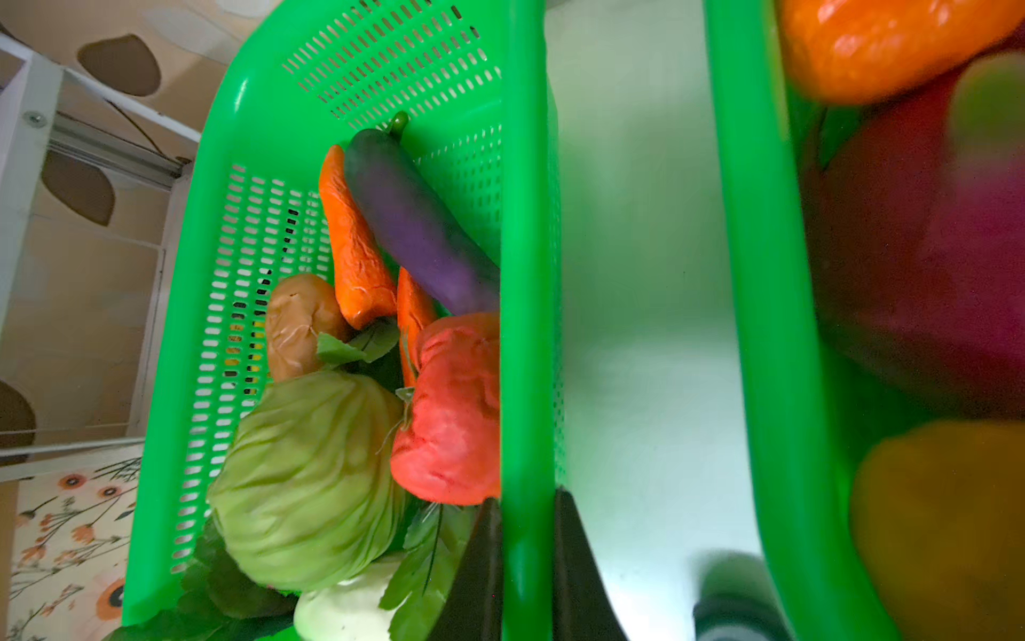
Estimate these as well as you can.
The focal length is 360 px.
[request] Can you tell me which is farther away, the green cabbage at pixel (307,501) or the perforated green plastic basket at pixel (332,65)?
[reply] That's the perforated green plastic basket.
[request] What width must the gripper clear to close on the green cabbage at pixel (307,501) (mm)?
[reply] Close to 82 millimetres.
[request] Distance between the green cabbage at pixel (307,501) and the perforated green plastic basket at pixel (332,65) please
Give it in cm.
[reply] They're about 23.2 centimetres apart.
